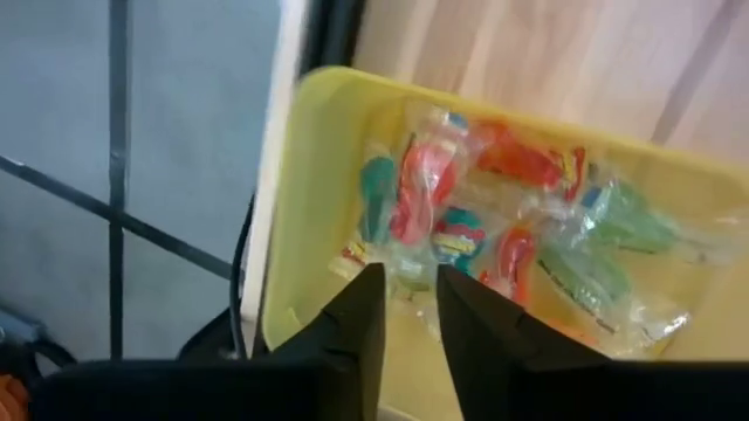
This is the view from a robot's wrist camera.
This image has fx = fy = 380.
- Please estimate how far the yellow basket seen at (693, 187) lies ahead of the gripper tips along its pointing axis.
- 52 mm.
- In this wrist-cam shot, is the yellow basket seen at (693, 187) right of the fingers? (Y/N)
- Y.
